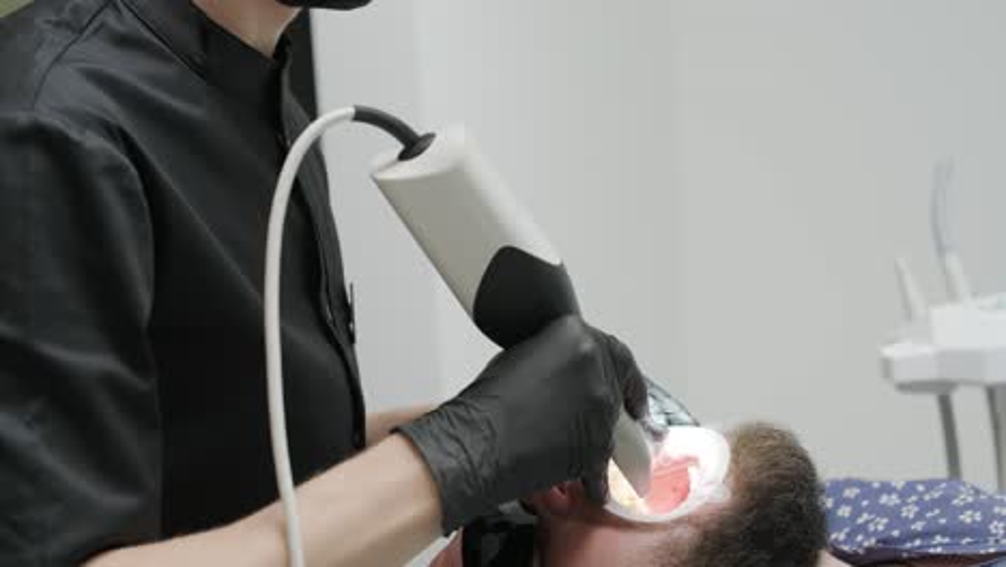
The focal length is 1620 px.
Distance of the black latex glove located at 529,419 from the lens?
approximately 1.026 m
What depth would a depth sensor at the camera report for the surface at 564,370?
approximately 1.042 m
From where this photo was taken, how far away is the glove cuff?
approximately 0.975 m
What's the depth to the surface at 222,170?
approximately 1.108 m
